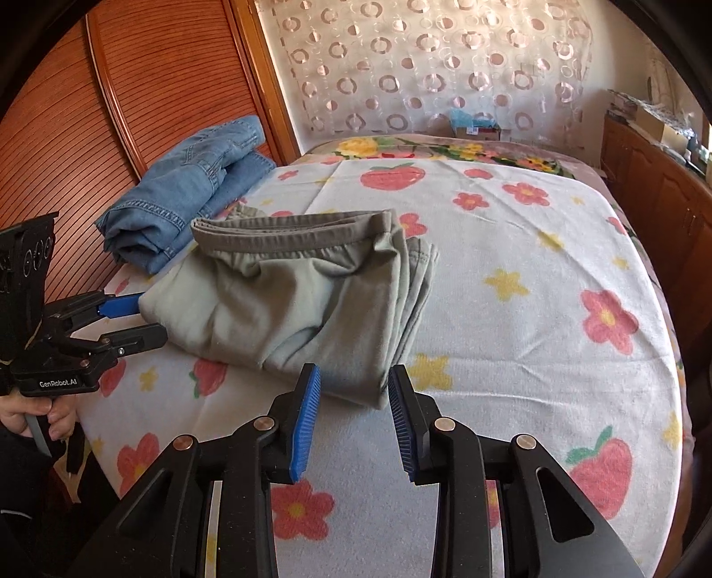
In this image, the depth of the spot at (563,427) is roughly 4.1 inches.
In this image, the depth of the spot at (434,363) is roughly 5.8 inches.
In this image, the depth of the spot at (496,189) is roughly 10.3 inches.
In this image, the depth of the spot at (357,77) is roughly 62.0 inches.
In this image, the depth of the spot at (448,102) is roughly 60.1 inches.
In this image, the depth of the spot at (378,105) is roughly 67.4 inches.
